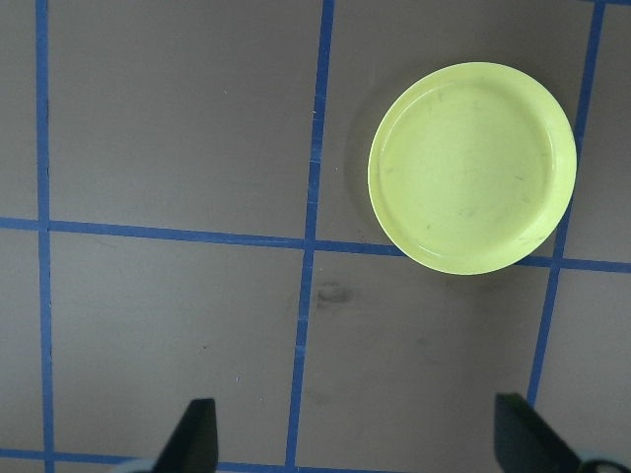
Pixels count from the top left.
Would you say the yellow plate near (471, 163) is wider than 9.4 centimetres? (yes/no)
Yes
